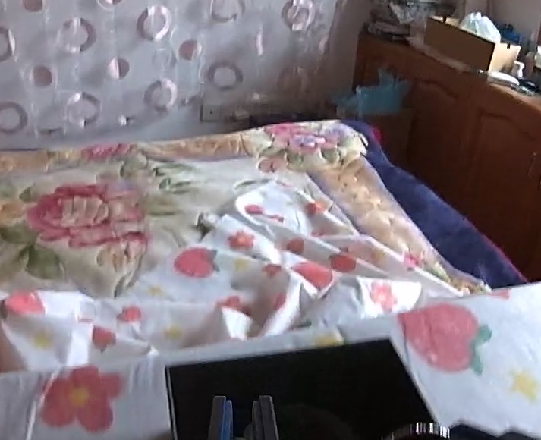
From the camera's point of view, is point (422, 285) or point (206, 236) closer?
point (422, 285)

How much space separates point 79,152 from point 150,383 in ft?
3.548

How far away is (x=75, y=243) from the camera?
0.845 m

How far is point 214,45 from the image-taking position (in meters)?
1.911

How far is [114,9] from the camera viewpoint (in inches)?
65.80

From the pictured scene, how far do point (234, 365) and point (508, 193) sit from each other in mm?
1510

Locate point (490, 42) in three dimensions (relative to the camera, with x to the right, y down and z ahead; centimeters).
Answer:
(79.6, -67.0, 148.7)

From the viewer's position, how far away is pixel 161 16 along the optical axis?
176.4cm

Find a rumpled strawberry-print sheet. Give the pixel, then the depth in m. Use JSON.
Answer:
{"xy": [259, 265], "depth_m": 0.809}

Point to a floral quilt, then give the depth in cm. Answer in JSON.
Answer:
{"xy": [61, 210], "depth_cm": 95.1}

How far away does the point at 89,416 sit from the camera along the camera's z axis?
25.2 centimetres

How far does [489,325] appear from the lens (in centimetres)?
35.7

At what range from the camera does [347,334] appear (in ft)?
1.095

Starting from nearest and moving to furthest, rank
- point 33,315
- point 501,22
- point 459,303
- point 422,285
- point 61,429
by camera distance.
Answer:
1. point 61,429
2. point 459,303
3. point 33,315
4. point 422,285
5. point 501,22

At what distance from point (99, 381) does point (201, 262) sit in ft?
1.814

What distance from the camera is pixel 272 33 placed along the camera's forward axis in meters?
1.950

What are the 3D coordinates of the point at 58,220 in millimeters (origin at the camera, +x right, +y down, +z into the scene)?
(-442, -10, 912)

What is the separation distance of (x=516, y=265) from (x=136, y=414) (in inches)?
59.84

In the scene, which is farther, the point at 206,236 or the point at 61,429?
the point at 206,236
